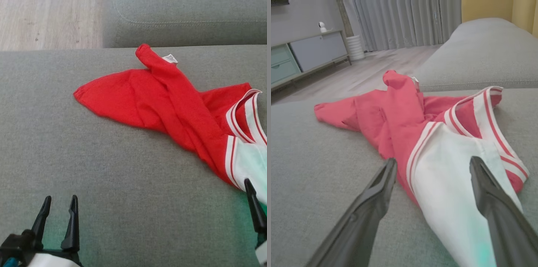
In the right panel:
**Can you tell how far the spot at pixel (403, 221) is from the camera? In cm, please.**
Maybe 15.7 centimeters.

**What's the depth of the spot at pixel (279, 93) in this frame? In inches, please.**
The camera is 92.8 inches from the spot at pixel (279, 93).

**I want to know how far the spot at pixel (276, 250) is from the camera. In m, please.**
It's 0.171 meters away.

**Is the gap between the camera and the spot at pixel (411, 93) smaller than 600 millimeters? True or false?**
True

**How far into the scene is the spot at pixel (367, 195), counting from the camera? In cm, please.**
Its depth is about 8.2 centimeters.

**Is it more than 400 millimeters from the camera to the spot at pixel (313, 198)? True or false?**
False

